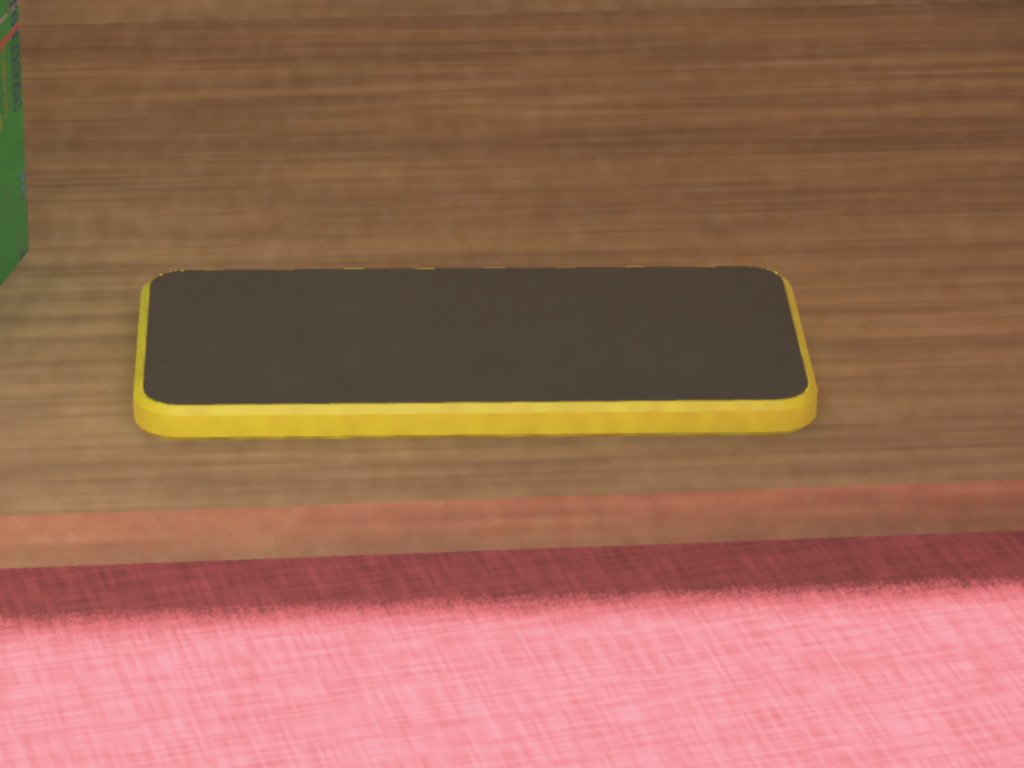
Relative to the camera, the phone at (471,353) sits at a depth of 88.8 centimetres.
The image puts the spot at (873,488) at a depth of 85.5 centimetres.
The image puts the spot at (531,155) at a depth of 100.3 centimetres.
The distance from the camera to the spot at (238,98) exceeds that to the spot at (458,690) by 23.0 centimetres.
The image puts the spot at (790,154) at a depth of 100.6 centimetres.
